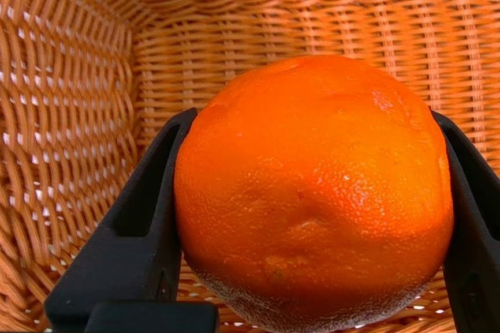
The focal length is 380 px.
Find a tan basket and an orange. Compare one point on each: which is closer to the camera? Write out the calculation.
Tan basket: pixel (118, 18), depth ≈ 20.9 cm
Orange: pixel (313, 181), depth ≈ 7.3 cm
Depths: 7.3 < 20.9
Closer: orange
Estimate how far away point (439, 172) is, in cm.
8.5
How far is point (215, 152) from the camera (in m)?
0.082
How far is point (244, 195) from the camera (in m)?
0.078
